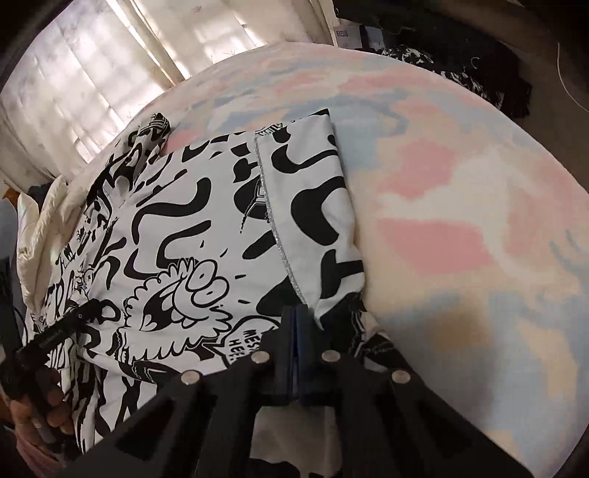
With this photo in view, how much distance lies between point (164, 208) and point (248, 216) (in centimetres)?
11.9

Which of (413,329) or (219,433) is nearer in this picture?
(219,433)

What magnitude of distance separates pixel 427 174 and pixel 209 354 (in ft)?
0.640

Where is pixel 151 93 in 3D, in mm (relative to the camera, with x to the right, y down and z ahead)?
(-798, -885, 826)

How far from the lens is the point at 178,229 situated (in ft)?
0.622

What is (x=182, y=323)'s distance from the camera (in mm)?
141

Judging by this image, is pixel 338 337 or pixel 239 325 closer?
pixel 338 337

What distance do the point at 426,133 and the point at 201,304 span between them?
24.1 cm

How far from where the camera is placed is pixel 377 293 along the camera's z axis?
115 millimetres

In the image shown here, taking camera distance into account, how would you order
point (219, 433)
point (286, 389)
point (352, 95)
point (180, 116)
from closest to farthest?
point (219, 433)
point (286, 389)
point (352, 95)
point (180, 116)

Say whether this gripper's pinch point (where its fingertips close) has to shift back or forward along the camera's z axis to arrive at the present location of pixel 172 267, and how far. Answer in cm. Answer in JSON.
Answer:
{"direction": "forward", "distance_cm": 4.1}

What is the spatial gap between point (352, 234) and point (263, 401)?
98 millimetres

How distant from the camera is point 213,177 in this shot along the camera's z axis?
0.206 m

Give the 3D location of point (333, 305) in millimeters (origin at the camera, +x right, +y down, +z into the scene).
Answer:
(19, 26, 109)

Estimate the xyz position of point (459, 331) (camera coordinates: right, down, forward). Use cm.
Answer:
(8.4, 4.1, 8.7)

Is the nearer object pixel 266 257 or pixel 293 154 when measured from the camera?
pixel 266 257

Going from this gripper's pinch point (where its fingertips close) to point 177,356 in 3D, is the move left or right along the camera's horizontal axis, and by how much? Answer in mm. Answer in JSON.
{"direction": "left", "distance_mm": 78}

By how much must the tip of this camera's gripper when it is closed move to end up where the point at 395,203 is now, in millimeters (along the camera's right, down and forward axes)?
(66, -69, 9)

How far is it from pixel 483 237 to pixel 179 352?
0.209m

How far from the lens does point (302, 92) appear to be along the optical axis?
277 millimetres

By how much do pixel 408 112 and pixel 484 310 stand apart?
20.9 cm

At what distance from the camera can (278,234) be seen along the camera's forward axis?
14.4 centimetres

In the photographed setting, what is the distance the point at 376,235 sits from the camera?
0.436 ft

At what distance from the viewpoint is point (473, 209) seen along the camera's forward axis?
11.5cm

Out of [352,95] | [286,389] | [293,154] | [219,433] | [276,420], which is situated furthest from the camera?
[352,95]

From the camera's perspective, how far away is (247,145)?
21.2cm

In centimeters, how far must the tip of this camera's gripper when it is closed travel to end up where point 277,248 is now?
4.3
